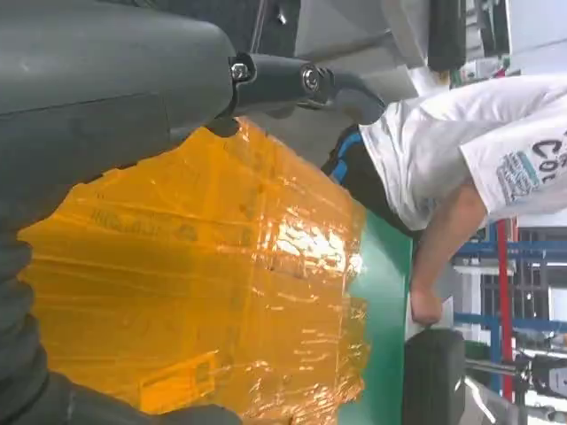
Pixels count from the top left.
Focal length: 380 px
Depth of the spot seen at (209, 292) from the viewer? In centimetres, please.
About 33.5 cm.
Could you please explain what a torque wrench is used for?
It is used to tighten a bolt or nut to a specific torque.
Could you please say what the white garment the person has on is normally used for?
It is a shirt, normally worn to cover the upper body.
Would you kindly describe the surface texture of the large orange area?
Shiny, wrinkled and translucent
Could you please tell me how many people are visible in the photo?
One person is visible.
Ranking pixel (201, 387) and pixel (37, 277) by distance from the camera, which comes out farther?
Pixel (201, 387).
Does pixel (407, 223) lie farther from the camera than pixel (411, 402)? True or false?
True.
